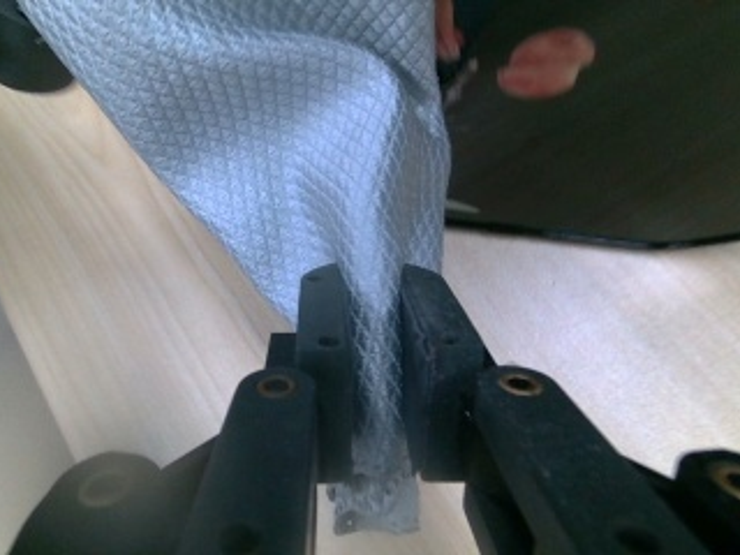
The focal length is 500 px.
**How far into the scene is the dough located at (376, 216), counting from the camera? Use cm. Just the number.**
not in view

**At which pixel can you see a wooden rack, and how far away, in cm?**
not in the image

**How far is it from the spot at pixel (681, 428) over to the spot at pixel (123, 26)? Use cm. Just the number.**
18.3

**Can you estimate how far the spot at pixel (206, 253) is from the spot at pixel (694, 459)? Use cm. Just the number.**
16.7

